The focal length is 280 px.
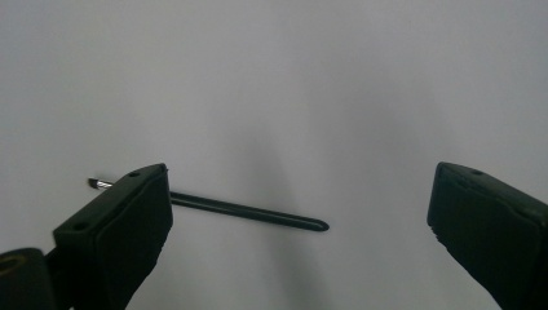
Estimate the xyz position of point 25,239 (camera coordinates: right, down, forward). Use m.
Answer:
(-0.149, 0.051, 0.168)

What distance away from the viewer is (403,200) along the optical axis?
181 mm

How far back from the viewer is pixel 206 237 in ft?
0.568

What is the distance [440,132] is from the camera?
0.188m

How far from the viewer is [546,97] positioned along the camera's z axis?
0.634ft

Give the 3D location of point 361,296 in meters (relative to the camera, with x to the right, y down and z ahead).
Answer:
(0.054, 0.088, 0.173)

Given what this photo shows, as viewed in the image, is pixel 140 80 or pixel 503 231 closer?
pixel 503 231

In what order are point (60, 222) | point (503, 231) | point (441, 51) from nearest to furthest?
point (503, 231), point (60, 222), point (441, 51)

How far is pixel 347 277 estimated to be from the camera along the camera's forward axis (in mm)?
174

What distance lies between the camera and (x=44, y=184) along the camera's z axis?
0.172 metres

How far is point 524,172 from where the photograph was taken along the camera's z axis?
187 millimetres

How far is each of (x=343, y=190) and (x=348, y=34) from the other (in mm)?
107

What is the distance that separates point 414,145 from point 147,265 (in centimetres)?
17.3

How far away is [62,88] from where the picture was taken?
180 millimetres

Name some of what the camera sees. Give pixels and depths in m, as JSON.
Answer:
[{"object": "pen", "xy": [250, 213], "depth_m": 0.173}]

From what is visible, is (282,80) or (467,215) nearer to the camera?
(467,215)

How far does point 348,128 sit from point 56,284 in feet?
0.543

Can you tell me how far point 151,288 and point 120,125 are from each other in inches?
4.03
